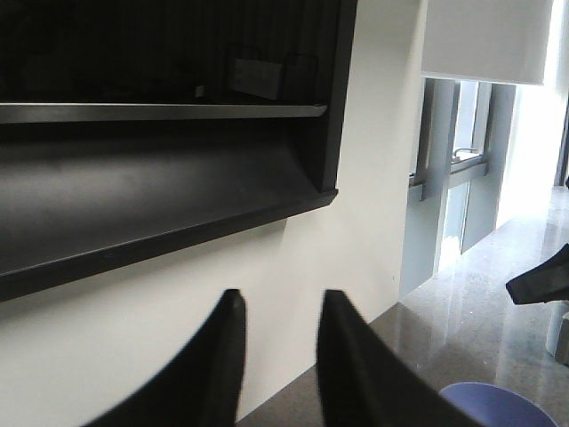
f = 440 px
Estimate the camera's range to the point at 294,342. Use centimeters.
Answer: That's 67.5 cm.
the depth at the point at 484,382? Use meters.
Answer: Roughly 0.717 m.
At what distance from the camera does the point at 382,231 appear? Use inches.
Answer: Estimated at 33.9 in.
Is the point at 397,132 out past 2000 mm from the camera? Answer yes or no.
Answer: No.
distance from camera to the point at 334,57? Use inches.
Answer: Estimated at 19.8 in.
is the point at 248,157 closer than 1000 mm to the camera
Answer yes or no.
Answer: Yes.
